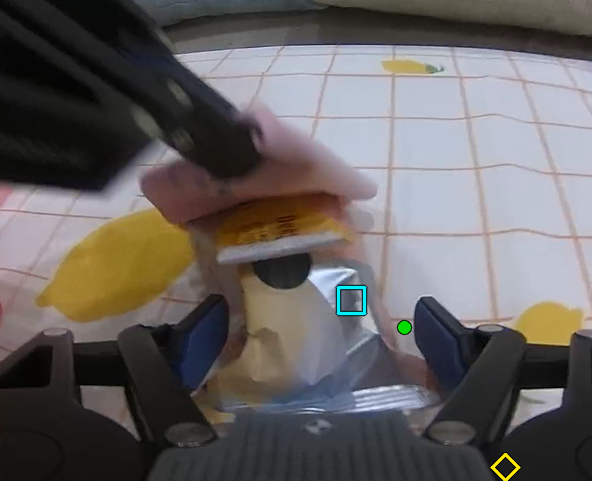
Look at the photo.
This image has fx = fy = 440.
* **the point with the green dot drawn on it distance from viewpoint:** 17.8 cm
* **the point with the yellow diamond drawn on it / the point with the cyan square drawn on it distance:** 8.6 cm
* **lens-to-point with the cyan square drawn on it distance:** 13.3 cm
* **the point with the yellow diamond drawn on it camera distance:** 4.8 cm
